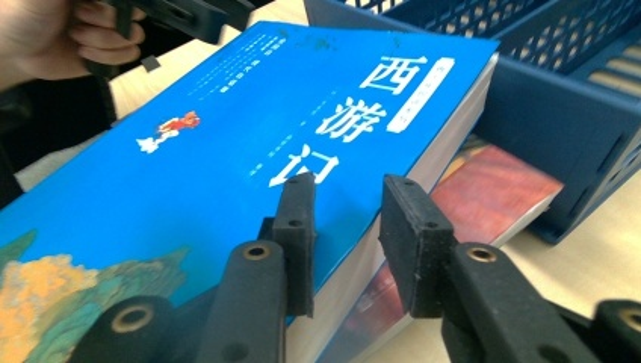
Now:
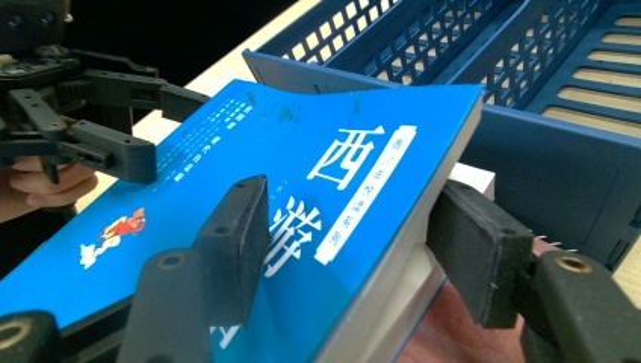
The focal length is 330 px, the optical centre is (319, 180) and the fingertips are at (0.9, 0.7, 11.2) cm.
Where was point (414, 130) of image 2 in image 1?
[453, 61]
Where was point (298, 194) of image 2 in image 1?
[355, 96]
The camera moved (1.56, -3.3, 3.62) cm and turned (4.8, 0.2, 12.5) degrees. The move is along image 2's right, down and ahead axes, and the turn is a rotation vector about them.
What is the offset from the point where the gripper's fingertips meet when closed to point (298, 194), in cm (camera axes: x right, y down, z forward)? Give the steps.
Same point in image 1: (355, 96)
Lens distortion: small
Corrected for the turn = (355, 96) rotated by (-4.8, -0.2, -12.5) degrees = (337, 119)
Shift in y = 119 - 194 = -75 px
Pixels from centre = 119 - 180 = -61 px
Depth = (focal length · move down - pixels from centre · move ahead) / shift = (330 · (-3.3) - (-61) · 3.62) / (-75) = (-1089 - (-220.82)) / (-75) = -868.18 / (-75) = 11.6 cm
Right of the camera = (x - centre x) · depth / focal length = (298 - 319) · 11.6 / 330 = -0.7 cm
Down from the camera = (y - centre y) · depth / focal length = (194 - 180) · 11.6 / 330 = 0.5 cm
Offset = (right, down, depth) - fingertips = (-0.7, 0.5, 11.6) - (0.9, 0.7, 11.2) = (-1.6, -0.2, 0.4) cm
Between the fingers? yes
